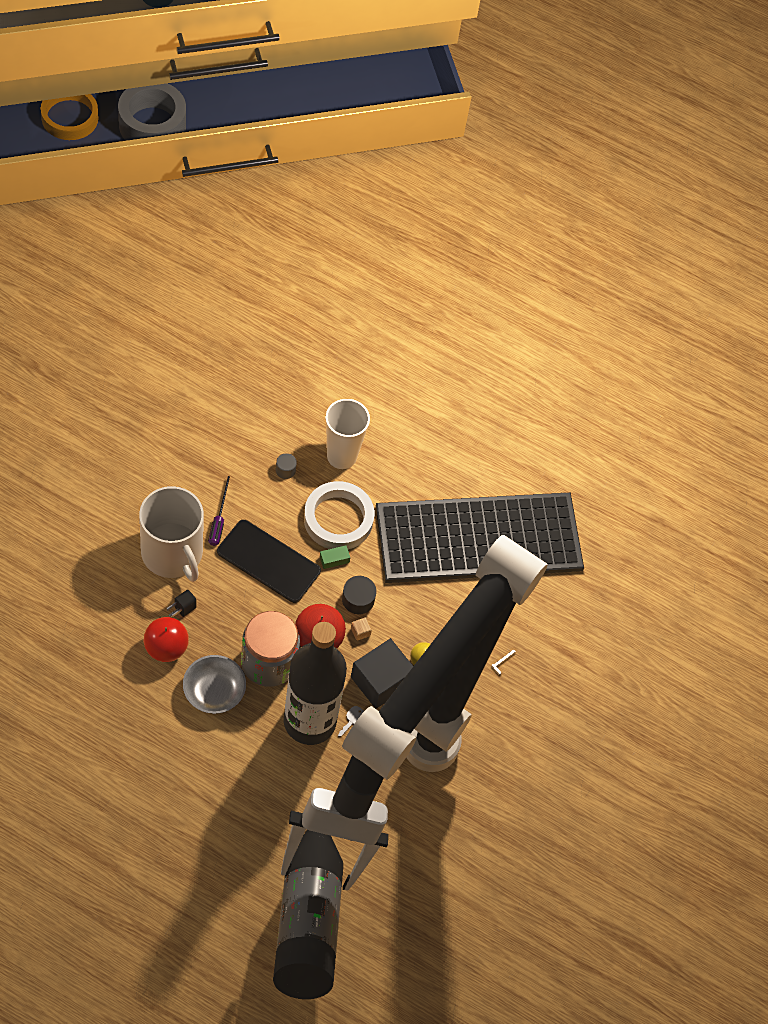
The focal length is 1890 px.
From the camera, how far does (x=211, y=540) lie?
9.171ft

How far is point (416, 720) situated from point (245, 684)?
45.6cm

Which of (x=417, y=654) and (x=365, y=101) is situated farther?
(x=365, y=101)

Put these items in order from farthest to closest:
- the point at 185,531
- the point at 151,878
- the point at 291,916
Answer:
the point at 185,531, the point at 151,878, the point at 291,916

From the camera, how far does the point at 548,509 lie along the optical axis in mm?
2872

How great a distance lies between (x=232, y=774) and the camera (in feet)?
8.672

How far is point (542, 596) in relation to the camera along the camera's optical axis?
9.253 ft

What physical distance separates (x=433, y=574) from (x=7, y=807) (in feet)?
2.298

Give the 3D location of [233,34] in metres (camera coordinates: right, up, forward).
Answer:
(-0.230, 0.729, 2.888)

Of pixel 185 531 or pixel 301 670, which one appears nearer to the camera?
pixel 301 670

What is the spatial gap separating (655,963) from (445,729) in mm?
428

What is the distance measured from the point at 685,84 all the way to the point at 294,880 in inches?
64.57

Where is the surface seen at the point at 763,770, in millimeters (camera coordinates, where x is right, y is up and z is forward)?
(546, -372, 2722)

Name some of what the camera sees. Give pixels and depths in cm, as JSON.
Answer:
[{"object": "bottle", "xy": [315, 688], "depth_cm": 250.5}, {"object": "keyboard", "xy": [471, 530], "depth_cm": 284.2}]

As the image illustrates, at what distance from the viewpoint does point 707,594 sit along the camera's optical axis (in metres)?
2.848

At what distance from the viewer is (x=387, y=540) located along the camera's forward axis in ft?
9.266

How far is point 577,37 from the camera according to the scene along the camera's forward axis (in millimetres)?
3350

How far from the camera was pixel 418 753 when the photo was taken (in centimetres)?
264.7
